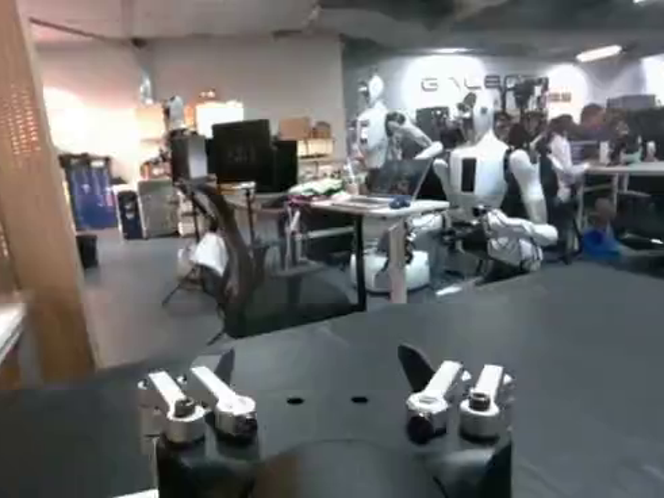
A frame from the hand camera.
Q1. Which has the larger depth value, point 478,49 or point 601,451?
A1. point 478,49

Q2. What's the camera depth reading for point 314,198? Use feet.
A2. 7.9 ft

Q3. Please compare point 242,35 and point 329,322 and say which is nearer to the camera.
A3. point 329,322

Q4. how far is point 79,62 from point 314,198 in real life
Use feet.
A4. 16.0 ft

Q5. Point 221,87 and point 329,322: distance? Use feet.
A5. 19.3 ft

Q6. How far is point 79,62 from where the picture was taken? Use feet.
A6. 17.9 ft

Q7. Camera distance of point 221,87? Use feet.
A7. 19.5 ft

